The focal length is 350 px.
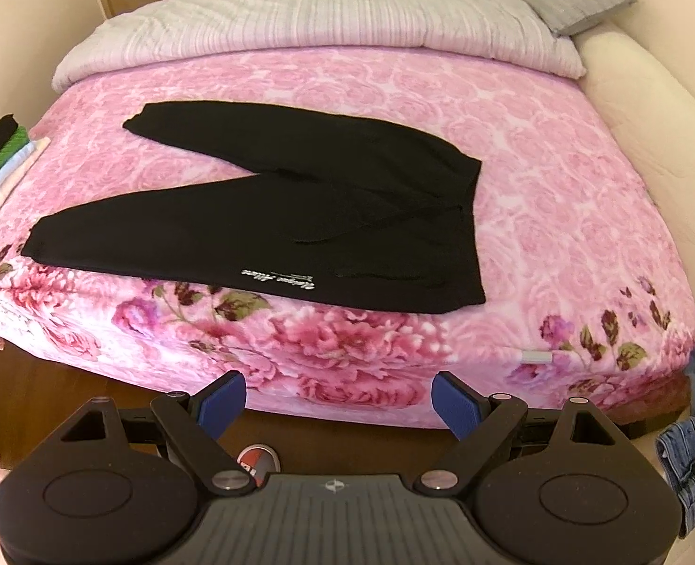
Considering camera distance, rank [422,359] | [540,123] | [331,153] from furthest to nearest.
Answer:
[540,123] → [331,153] → [422,359]

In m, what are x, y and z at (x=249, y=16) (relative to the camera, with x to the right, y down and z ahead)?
(-0.307, -0.868, 0.877)

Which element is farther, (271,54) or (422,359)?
(271,54)

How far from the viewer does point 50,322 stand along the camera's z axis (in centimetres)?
53.4

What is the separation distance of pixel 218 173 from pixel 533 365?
2.112 feet

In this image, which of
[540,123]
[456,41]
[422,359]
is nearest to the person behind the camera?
[422,359]

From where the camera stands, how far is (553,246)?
1.792 feet

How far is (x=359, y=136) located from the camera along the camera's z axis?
67.2 cm

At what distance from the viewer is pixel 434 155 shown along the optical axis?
0.64 metres

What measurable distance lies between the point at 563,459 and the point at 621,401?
72.9 cm

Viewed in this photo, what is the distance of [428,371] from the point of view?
1.576 ft

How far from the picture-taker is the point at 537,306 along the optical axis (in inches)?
19.09

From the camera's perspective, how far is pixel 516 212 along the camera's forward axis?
58.5 cm

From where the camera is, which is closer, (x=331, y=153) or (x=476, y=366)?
(x=476, y=366)

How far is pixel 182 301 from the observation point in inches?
19.12

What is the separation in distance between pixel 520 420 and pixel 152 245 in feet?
1.95

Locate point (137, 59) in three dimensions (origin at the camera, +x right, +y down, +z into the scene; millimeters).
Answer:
(-731, -803, 900)

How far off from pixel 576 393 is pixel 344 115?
2.388 feet

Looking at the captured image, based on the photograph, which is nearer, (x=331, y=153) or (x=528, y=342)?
(x=528, y=342)

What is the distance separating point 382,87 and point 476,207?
43.9 centimetres

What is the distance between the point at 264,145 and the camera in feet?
2.17

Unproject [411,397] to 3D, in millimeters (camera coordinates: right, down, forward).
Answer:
(106, 188, 553)

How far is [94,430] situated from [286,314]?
1.341ft
